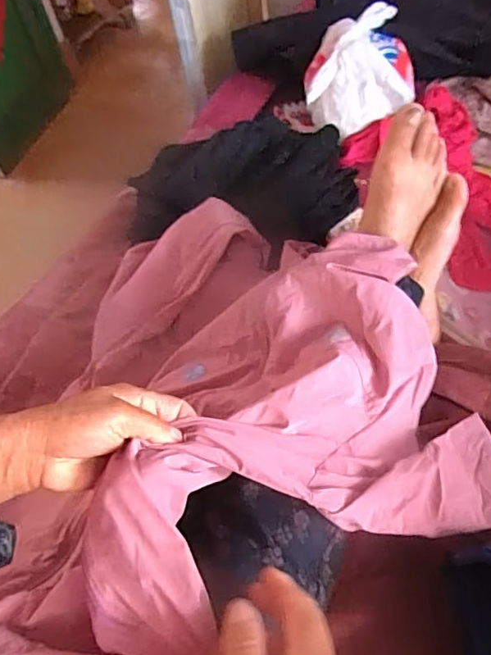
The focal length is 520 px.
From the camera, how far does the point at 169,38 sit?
2620mm

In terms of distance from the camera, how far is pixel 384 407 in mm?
466

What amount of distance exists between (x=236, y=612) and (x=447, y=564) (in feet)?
0.857

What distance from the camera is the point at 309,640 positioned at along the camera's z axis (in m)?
0.287

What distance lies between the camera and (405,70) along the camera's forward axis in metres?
0.896

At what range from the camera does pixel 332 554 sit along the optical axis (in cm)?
43.5

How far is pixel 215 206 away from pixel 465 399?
0.403 metres

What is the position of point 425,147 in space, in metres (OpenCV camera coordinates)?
(0.189, -0.180, 0.541)

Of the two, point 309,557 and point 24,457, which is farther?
point 309,557

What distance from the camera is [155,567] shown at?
13.02 inches

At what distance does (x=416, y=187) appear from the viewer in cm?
55.0

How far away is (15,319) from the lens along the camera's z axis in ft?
2.478

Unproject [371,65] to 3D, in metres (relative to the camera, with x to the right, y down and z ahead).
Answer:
(0.210, -0.414, 0.865)

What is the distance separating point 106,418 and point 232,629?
161mm

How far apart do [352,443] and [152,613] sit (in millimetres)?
216

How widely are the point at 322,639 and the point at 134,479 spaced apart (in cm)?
15.4

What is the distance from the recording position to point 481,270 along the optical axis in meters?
0.706

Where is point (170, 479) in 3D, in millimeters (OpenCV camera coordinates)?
(-53, 116, 384)

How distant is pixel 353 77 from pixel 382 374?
0.597 meters
